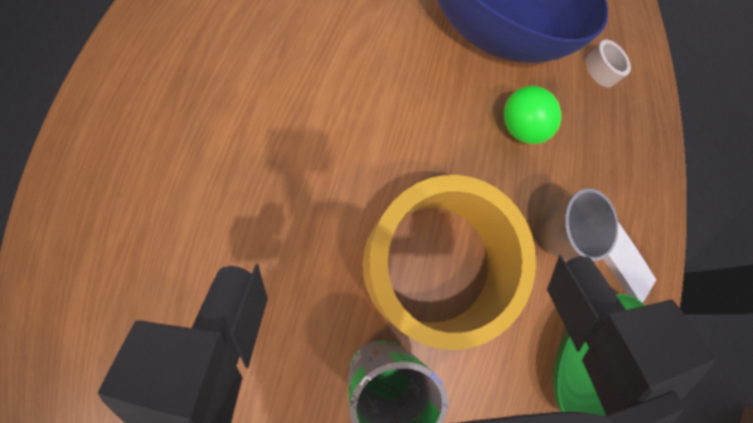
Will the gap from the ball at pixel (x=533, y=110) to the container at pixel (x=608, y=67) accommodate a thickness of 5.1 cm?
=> yes
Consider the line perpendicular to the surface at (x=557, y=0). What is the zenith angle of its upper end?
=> 60°
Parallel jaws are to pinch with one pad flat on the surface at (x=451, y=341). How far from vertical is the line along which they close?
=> 0°
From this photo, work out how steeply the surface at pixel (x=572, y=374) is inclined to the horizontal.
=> 2°
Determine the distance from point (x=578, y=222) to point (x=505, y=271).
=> 8.2 cm
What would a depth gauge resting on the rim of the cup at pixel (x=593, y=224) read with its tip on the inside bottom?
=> 4.4 cm
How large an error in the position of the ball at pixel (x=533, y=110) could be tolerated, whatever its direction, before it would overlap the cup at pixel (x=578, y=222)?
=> 4.3 cm
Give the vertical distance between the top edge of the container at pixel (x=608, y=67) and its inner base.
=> 2.3 cm
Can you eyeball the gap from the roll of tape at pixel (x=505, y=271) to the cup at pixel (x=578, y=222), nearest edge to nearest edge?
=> 2.7 cm
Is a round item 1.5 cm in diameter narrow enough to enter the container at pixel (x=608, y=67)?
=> yes
